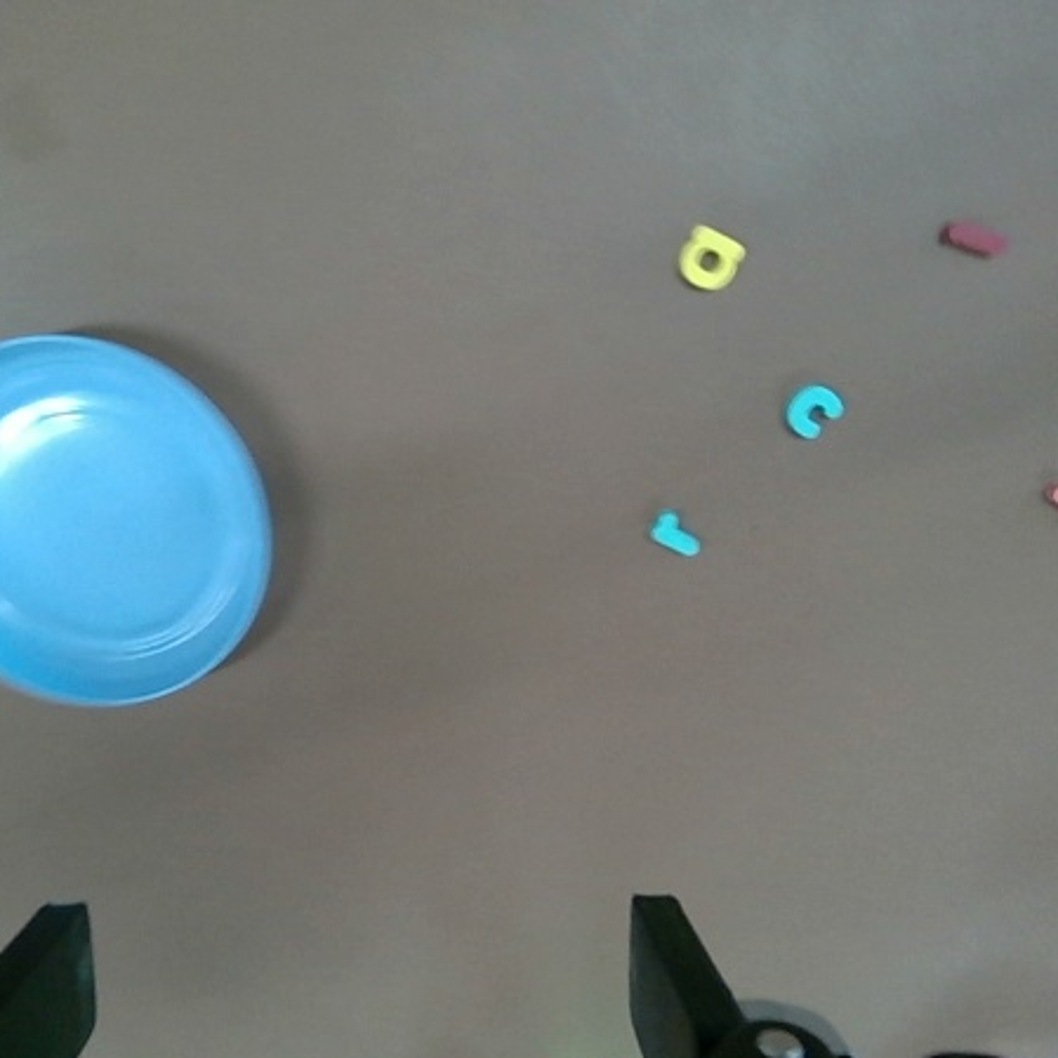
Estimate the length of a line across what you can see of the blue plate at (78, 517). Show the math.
Physical size: about 19.7 cm
Edge pixels: (76, 338), (76, 703)
Size in pixels = 703 - 338 = 365 px
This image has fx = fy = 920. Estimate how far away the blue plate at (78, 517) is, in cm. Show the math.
Distance from the camera = focal length * physical size / size in pixels = 920 * 19.7 / 365 = 49.7 cm
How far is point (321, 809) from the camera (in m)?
0.549
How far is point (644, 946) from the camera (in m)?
0.140
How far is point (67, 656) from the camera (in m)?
0.508
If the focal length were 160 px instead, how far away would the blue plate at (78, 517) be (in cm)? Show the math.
Distance from the camera = focal length * physical size / size in pixels = 160 * 19.7 / 365 = 8.6 cm
